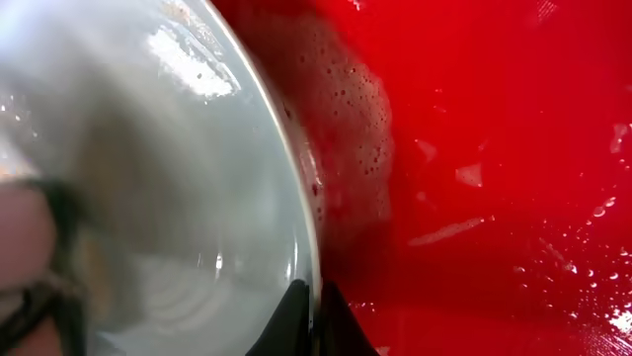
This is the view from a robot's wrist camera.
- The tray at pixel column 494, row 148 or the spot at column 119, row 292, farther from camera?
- The spot at column 119, row 292.
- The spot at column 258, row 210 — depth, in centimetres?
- 9.7 cm.
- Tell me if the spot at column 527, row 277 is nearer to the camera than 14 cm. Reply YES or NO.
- YES.
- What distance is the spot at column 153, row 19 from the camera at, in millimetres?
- 92 mm.
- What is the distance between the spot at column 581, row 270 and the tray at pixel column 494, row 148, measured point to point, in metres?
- 0.035 m.
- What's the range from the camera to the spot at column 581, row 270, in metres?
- 0.074 m.
